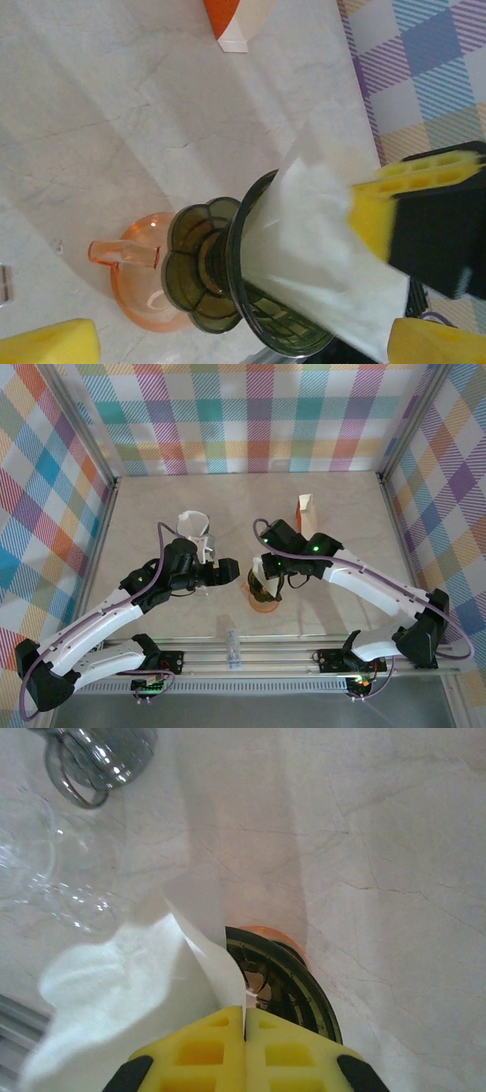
[INFO] the white paper coffee filter at 317,249 left or right of hand: Right.
[INFO] the white paper coffee filter at 317,249 approach depth from the gripper tips: 74 mm.
[INFO] the dripper at 228,267 forward separation from the jaw tips along the gripper's axis: 71 mm.
